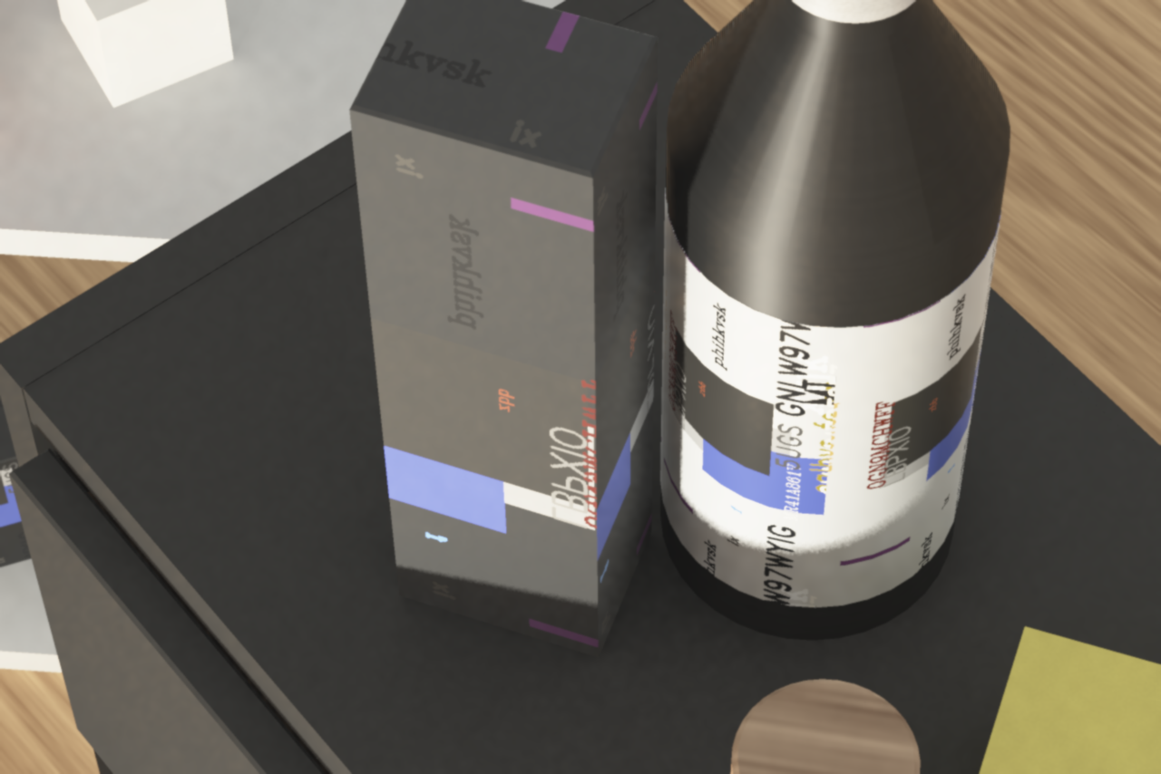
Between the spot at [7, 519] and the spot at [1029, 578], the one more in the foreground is the spot at [1029, 578].
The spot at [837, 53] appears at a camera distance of 2.2 ft.
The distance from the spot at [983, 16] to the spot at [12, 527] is 1.8 ft.
